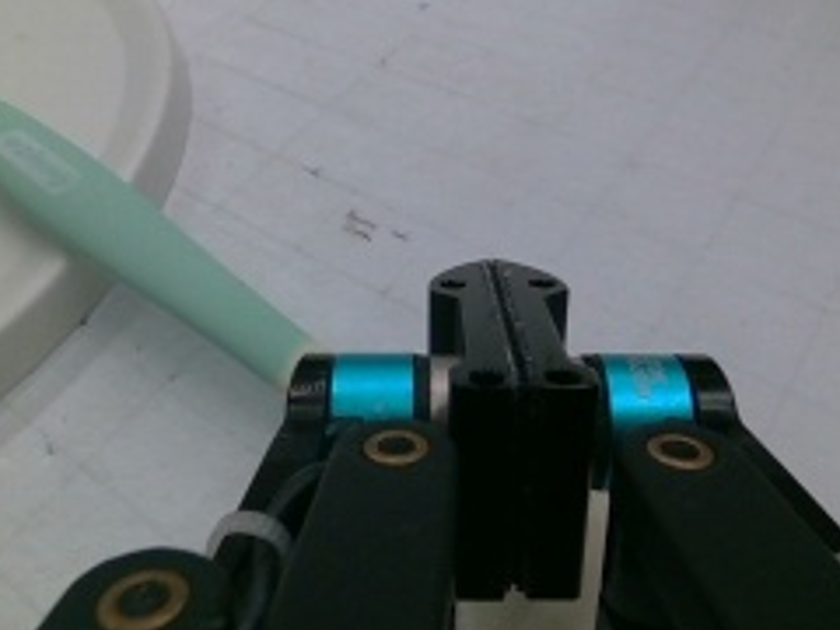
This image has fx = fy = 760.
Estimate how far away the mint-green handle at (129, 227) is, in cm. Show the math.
Actual span ≈ 1.4 cm
Opposite edges: (102, 262), (148, 205)
Span in pixels = √((148 - 102)² + (262 - 205)²) = 73 px
Depth = focal length × actual span / span in pixels = 760 × 1.4 / 73 = 14.6 cm
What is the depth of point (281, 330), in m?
0.132
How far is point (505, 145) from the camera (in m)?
0.177
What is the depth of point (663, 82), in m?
0.186
